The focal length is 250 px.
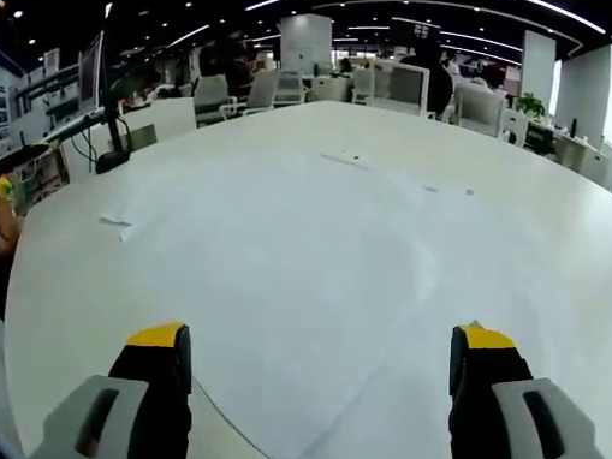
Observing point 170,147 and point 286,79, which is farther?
point 286,79

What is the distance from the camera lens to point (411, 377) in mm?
129

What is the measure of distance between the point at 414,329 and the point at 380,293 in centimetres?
4.0

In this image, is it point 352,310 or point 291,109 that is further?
point 291,109

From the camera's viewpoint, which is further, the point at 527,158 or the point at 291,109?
the point at 291,109

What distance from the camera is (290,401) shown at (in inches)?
4.86

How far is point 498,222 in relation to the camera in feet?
0.831

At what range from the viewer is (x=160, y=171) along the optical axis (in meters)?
0.414

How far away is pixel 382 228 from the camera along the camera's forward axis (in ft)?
0.833

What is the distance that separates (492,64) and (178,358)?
632.3 cm

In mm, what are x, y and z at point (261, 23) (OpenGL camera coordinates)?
(-1105, 4668, -4297)

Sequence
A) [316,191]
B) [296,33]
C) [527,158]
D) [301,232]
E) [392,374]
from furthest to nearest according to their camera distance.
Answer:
1. [296,33]
2. [527,158]
3. [316,191]
4. [301,232]
5. [392,374]

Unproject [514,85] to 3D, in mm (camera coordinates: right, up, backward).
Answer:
(4049, 2776, -3071)

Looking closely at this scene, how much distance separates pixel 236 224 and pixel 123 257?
0.138 m

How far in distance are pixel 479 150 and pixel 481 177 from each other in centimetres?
19.7

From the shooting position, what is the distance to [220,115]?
2.478 m

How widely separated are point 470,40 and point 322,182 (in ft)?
20.586

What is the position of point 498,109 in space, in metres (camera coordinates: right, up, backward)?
(1.624, 1.000, -1.506)

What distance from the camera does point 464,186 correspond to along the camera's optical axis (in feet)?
1.084

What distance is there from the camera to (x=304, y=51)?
4.614 m

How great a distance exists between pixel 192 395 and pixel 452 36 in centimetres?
660.1

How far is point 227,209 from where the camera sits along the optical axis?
294mm

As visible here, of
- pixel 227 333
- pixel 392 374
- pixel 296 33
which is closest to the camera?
pixel 392 374
